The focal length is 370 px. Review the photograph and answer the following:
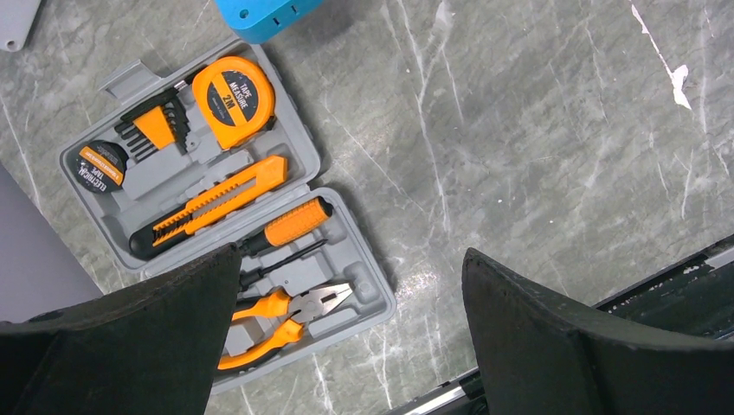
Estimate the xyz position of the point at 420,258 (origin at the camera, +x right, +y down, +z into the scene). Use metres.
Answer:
(0.046, 0.041, 0.316)

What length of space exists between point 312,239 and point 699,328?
1.058 ft

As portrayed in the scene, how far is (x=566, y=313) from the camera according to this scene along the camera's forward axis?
83mm

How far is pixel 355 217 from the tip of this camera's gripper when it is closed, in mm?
152

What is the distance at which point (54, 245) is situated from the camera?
14.00 inches

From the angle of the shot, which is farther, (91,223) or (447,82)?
(91,223)

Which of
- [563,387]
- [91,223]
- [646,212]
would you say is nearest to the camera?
[563,387]

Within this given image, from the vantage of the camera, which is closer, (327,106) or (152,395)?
(152,395)

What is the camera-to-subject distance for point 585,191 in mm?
292

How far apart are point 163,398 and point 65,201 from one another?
13.49 inches

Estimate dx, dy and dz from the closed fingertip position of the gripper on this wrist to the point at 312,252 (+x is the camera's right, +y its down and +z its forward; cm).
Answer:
(-3.8, 1.8, 16.0)

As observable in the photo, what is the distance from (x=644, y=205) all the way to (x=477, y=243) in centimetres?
13.1

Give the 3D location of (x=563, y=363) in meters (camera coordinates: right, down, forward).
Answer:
(0.039, 0.030, 0.073)

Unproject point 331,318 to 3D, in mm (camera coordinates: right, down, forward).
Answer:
(-29, 93, 318)

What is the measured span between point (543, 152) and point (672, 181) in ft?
0.33

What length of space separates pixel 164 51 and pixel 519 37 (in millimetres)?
284

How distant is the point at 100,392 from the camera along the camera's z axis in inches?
2.77

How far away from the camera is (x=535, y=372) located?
84 mm

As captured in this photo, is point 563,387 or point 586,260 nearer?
point 563,387

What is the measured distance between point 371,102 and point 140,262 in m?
0.24

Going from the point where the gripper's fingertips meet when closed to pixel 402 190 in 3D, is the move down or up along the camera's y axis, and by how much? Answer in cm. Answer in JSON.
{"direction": "up", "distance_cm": 3.3}

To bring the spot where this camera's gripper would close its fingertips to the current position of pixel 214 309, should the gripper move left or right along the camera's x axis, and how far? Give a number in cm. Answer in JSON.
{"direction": "left", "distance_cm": 4.4}

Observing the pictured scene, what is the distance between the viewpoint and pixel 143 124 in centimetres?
30.0

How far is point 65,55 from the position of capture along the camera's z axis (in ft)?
1.04

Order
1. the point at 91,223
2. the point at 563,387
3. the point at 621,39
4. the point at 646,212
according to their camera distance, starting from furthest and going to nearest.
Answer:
the point at 91,223
the point at 646,212
the point at 621,39
the point at 563,387

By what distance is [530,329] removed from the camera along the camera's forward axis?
0.285ft

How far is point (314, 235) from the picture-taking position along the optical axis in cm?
31.0
